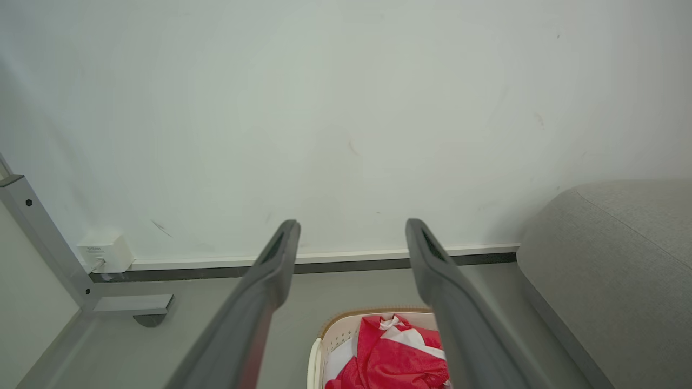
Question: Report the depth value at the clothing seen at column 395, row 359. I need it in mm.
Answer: 421 millimeters

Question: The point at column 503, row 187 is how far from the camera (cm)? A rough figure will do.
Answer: 69 centimeters

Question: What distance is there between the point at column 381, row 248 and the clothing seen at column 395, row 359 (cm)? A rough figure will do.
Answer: 37 centimeters

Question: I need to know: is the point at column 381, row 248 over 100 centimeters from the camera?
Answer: no

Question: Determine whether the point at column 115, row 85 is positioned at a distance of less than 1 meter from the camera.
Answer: yes

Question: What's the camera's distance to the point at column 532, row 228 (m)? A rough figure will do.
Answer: 0.62 meters

